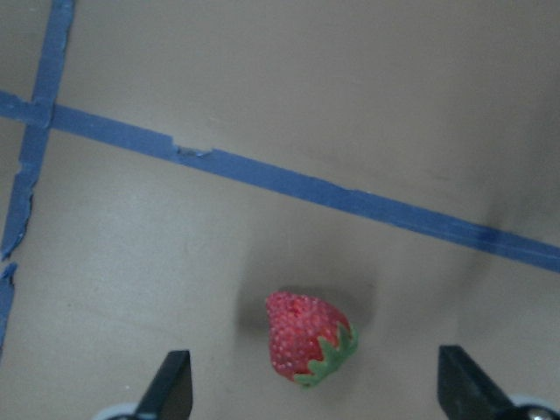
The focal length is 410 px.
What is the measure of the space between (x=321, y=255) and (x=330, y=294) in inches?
0.67

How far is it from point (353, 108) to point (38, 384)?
17.8cm

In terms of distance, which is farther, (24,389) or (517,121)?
(24,389)

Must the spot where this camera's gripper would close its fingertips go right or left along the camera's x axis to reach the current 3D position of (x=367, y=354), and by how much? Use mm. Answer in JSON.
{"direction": "right", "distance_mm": 24}

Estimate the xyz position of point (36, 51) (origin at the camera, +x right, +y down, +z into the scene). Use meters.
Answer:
(-0.097, -0.063, 0.160)

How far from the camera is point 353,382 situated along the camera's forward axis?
17.1cm

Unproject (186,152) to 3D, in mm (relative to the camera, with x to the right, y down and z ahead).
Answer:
(-38, -23, 162)

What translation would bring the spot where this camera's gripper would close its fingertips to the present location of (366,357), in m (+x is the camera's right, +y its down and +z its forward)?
(0.023, 0.003, 0.009)

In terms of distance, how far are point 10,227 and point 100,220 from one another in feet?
0.126

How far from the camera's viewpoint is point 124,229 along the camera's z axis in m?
0.167

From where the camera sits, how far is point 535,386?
0.551 ft

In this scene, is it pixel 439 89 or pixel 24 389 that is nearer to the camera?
pixel 439 89

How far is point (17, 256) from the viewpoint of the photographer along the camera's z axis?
0.170m

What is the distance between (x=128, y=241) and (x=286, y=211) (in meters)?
0.066

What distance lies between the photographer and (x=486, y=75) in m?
0.155

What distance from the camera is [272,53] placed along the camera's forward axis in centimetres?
15.7

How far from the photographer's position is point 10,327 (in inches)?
6.86

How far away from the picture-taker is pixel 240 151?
0.530ft

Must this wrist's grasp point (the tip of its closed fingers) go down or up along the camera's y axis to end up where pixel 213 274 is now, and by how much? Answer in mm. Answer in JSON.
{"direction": "up", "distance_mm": 32}

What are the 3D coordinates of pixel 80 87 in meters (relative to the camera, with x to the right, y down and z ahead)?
(-0.079, -0.049, 0.161)

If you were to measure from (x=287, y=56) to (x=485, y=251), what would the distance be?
0.360 ft

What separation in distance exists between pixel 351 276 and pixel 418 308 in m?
0.031

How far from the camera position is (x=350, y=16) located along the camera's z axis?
0.505 ft

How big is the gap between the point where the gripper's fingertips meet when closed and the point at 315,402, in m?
0.027
